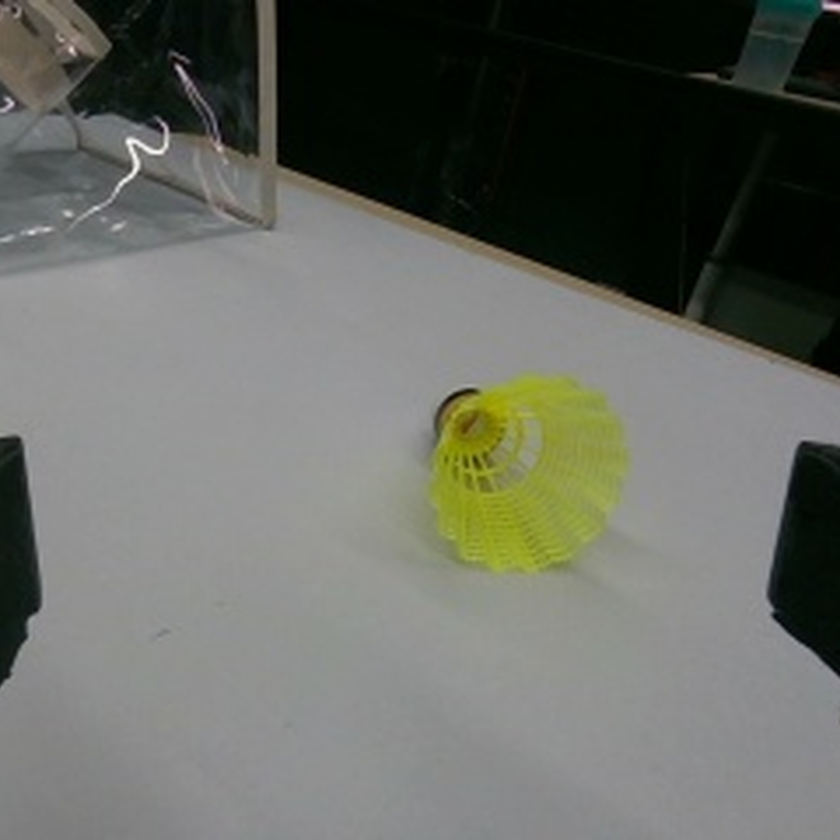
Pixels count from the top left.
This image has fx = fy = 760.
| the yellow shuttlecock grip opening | 6.2 centimeters. |
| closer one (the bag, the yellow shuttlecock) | The yellow shuttlecock. |
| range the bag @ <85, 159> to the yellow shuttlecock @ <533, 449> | 44.2 centimeters. |
